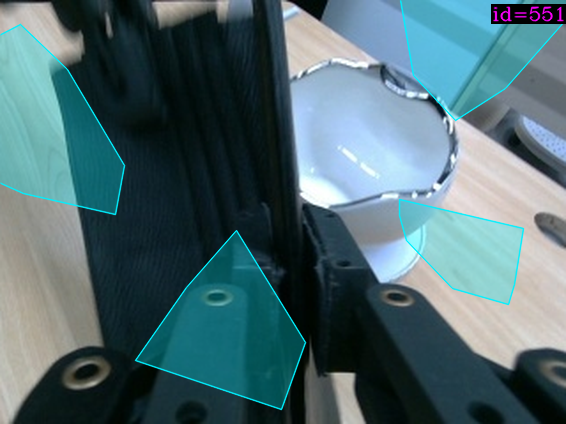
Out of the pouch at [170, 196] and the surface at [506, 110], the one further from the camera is the surface at [506, 110].
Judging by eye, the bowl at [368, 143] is thirty centimetres from the camera.
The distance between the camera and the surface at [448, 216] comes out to thirty-six centimetres.
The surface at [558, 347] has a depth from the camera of twenty-nine centimetres.
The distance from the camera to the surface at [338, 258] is eight centimetres.
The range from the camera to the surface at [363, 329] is seven centimetres.
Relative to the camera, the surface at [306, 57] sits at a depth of fifty-three centimetres.
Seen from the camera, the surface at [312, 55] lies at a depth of fifty-four centimetres.
